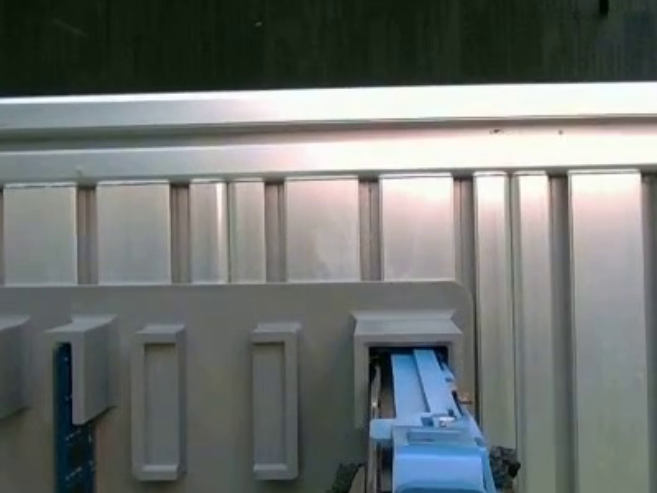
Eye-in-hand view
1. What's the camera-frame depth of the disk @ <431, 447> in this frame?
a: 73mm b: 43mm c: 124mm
c
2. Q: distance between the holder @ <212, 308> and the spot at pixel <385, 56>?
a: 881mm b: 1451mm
a
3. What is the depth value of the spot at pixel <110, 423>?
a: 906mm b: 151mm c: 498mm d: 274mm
d
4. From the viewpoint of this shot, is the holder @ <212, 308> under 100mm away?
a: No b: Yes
a
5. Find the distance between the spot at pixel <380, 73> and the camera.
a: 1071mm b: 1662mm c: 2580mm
a
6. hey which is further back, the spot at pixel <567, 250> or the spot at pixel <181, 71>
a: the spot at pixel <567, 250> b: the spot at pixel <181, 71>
b
